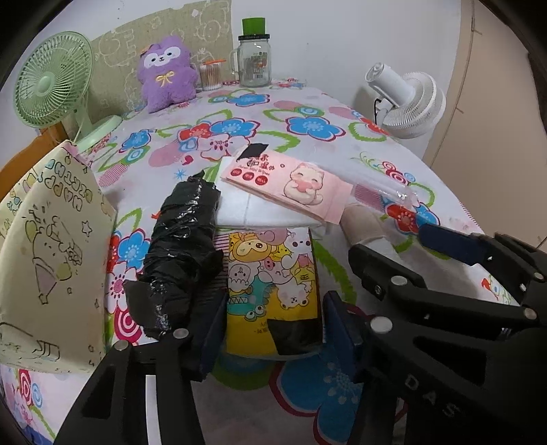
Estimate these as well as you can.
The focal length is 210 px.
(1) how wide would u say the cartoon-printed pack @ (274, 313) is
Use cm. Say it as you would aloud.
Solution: Five centimetres
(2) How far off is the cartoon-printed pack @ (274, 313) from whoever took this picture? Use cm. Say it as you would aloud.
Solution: Ten centimetres
